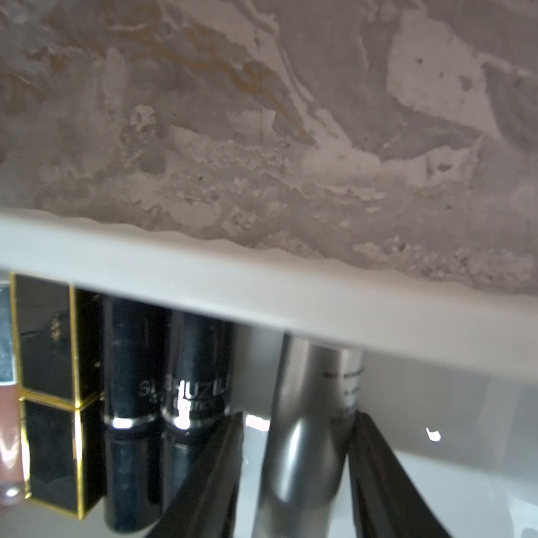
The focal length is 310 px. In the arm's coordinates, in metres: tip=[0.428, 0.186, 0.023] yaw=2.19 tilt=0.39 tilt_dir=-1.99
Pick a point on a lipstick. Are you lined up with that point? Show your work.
Lipstick: at (136, 321)
Where the gripper would land: (315, 435)
Gap right in the picture ≈ -0.049 m
Gap up in the picture ≈ 0.033 m
Picture right, in the arm's axes = (cos(yaw), sin(yaw)) = (cos(2.19), sin(2.19)) = (-0.580, 0.814)
Picture up, in the arm's axes = (-sin(yaw), cos(yaw)) = (-0.814, -0.580)
Move = gap right · picture right + gap up · picture up = -0.049 · (-0.580, 0.814) + 0.033 · (-0.814, -0.580) = (0.002, -0.059) m
Target = tip + move = (0.428, 0.186) + (0.002, -0.059) = (0.430, 0.127) m
Length of the move = √(0.002² + (-0.059)²) = 0.059 m
Lined up (within 0.02 m)? 0.059 ≥ 0.02, so no
